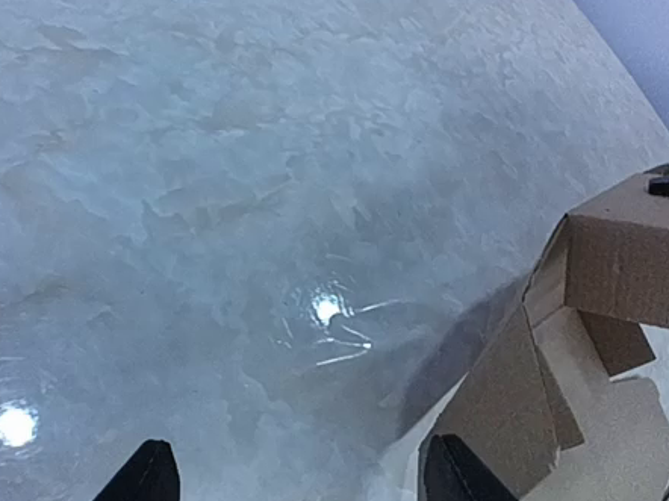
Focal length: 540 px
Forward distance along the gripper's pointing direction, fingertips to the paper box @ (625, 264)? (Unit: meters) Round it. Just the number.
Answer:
0.09
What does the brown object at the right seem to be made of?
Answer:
It seems to be made of cardboard.
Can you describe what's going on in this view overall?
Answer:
The camera looks down at a glossy, pale surface with a mottled, marble-like pattern and bright light reflections. An open brown cardboard box sits at the right side, and two dark gripper tips poke in along the bottom edge. Most of the surface is otherwise empty.
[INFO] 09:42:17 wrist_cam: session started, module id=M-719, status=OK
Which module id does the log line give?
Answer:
M-719
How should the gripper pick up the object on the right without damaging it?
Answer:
Grip it gently by a firm edge or wall, since squeezing too hard could crush it.
